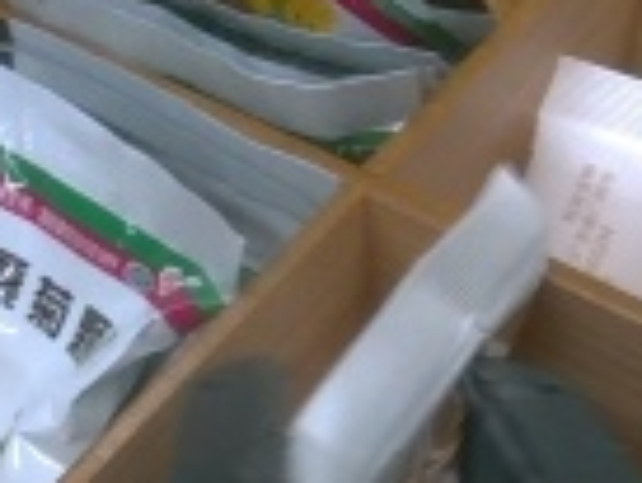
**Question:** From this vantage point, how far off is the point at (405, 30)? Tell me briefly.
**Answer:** The point at (405, 30) sits about 146 mm away.

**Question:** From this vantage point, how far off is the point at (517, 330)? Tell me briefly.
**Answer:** Maybe 105 mm.

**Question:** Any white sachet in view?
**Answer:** Yes.

